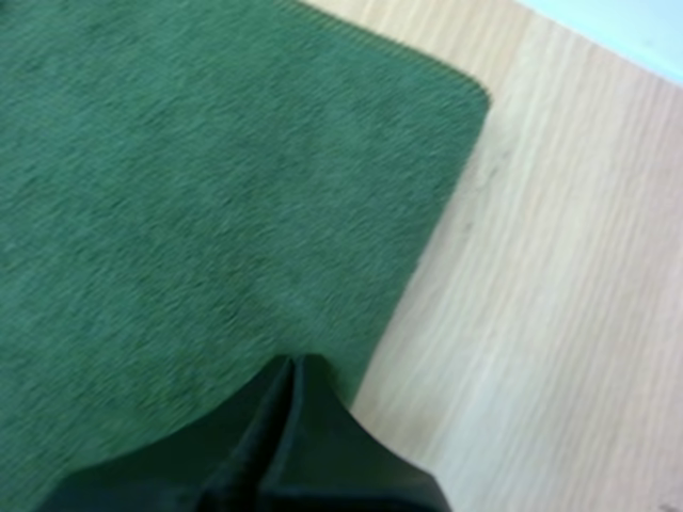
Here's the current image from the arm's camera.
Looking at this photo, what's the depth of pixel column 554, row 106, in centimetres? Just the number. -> 15.0
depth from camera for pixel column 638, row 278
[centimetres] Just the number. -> 14.2
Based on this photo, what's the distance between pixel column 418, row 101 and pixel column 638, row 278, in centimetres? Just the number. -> 9.7
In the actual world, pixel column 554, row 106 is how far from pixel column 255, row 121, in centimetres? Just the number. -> 10.7
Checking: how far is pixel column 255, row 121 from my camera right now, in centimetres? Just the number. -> 12.4
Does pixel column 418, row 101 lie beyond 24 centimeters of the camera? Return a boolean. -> false
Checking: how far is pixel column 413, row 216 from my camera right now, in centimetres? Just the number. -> 12.4
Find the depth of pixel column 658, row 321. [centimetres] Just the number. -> 14.0
